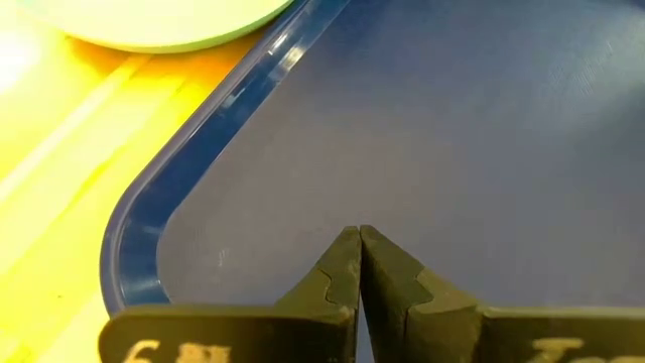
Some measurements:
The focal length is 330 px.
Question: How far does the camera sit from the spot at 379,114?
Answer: 223 millimeters

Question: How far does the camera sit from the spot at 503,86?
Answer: 231 millimeters

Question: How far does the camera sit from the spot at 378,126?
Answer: 220 millimeters

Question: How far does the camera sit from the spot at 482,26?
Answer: 249 millimeters

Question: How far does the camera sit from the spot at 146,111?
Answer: 222 millimeters

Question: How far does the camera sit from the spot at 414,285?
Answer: 66 millimeters

